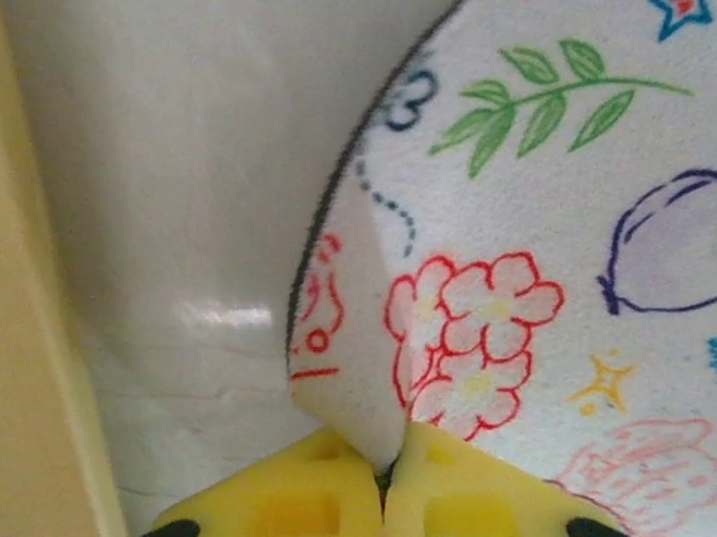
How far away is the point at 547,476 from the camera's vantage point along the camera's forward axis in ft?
0.350

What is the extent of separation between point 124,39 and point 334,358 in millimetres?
52

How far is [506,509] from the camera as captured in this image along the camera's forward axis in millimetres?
70

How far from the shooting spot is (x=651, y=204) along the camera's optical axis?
0.275 feet

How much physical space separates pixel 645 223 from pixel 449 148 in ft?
0.108

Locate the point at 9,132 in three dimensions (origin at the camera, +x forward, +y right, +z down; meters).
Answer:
(0.081, -0.048, -0.019)

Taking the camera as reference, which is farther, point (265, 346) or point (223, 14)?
point (265, 346)

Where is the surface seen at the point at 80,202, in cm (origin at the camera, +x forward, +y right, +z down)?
(9.0, -4.3, -1.0)

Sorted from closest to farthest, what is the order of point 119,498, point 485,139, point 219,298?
point 485,139, point 219,298, point 119,498

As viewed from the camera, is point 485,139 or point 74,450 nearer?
point 485,139

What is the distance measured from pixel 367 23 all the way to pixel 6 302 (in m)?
0.071

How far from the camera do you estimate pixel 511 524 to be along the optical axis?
0.069m

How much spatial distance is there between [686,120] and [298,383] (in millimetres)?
64

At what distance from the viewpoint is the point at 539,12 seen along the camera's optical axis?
71 mm

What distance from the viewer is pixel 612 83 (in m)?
0.075

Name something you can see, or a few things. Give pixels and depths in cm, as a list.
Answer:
- table [154,99]: 8.3 cm
- printed coaster [618,174]: 8.1 cm

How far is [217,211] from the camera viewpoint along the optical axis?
3.59 inches

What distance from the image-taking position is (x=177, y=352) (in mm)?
103
